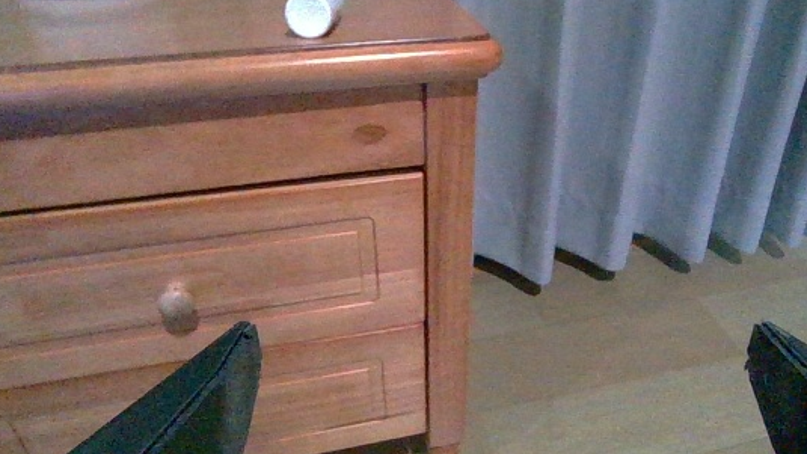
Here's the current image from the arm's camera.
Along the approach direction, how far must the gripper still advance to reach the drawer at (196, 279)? 28.5 centimeters.
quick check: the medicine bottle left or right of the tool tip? Left.
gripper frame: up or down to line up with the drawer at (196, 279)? Down.
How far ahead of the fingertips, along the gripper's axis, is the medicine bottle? 32.7 centimeters.
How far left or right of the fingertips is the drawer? Left 19.9 centimeters.
